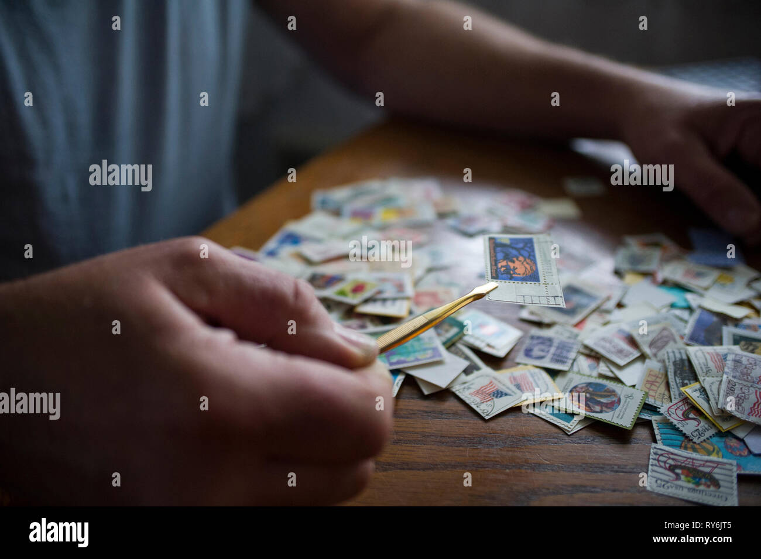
Q: I'm curious how long the postage stamp located at (602, 398) is. Measure in m. Number only.
A: 0.039
Q: The blue postage stamp located at (513, 259) less wide than 0.01 meters? Yes or no?
A: no
Q: Any idea how far the postage stamp located at (602, 398) is from the gold tweezers located at (430, 319) in m? Number only.
A: 0.086
Q: So how far away from us is the blue postage stamp located at (513, 259) in this picture in m? Number only.
A: 0.285
